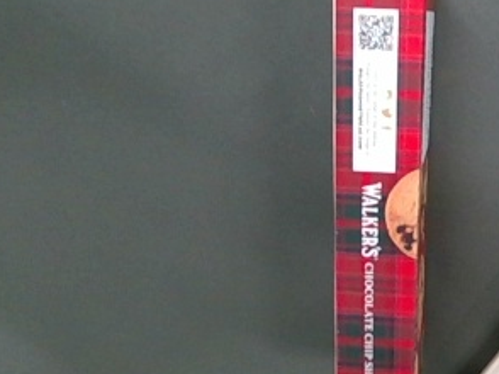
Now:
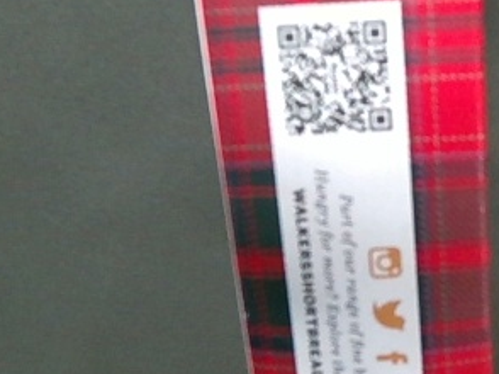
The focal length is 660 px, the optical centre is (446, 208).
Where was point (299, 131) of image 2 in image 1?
[363, 48]
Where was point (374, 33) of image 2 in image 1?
[389, 19]
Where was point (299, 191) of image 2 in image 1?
[361, 68]
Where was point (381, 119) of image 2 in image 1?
[389, 47]
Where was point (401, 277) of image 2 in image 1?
[391, 100]
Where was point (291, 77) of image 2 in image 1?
[361, 30]
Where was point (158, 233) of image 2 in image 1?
[273, 107]
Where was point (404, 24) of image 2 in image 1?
[399, 17]
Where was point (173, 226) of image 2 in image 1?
[281, 104]
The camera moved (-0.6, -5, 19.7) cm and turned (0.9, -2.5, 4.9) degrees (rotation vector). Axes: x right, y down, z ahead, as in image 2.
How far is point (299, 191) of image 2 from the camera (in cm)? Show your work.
In image 1: (361, 68)
Lens distortion: small
Without the rotation = (361, 68) rotated by (-0.9, 2.5, -4.9) degrees = (379, 86)
Disparity in y = 86 - 191 = -105 px
Pixels from centre = 86 - 208 = -122 px
Depth = (focal length * move down - pixels from centre * move ahead) / disparity = (660 * (-5) - (-122) * 19.7) / (-105) = (-3300 - (-2403.4)) / (-105) = -896.6 / (-105) = 8.5 cm
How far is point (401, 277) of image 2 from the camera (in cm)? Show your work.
In image 1: (391, 100)
Lens distortion: small
Without the rotation = (391, 100) rotated by (-0.9, 2.5, -4.9) degrees = (411, 115)
Disparity in y = 115 - 277 = -162 px
Pixels from centre = 115 - 208 = -93 px
Depth = (focal length * move down - pixels from centre * move ahead) / disparity = (660 * (-5) - (-93) * 19.7) / (-162) = (-3300 - (-1832.1)) / (-162) = -1467.9 / (-162) = 9.1 cm
